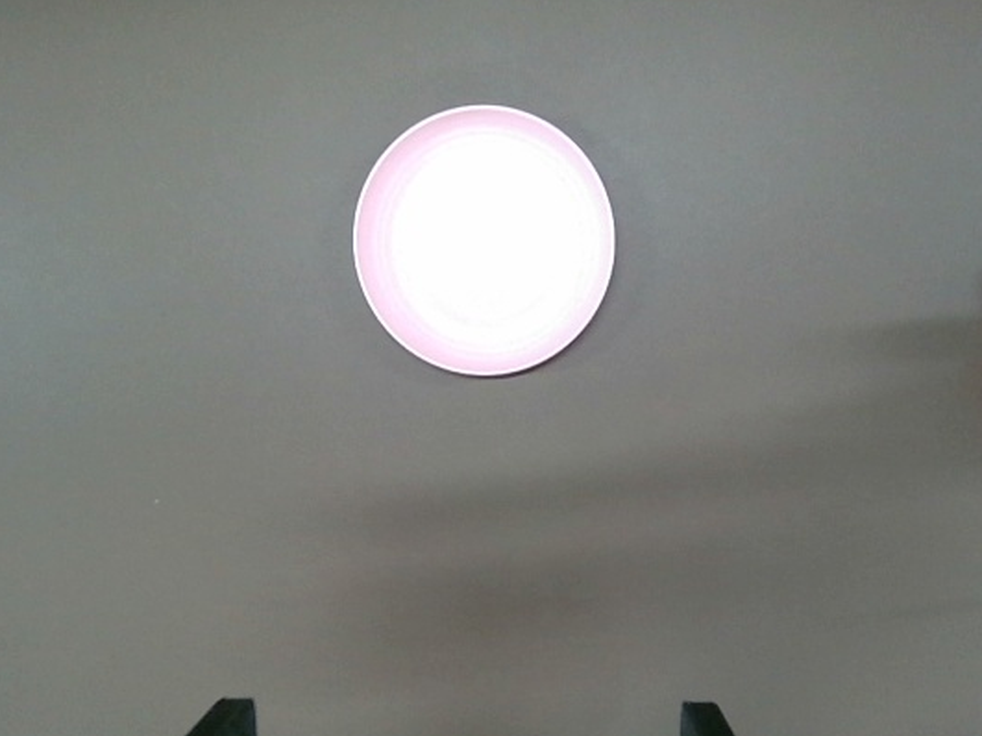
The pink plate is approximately 20 cm in width.
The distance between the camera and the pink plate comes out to 55 cm.
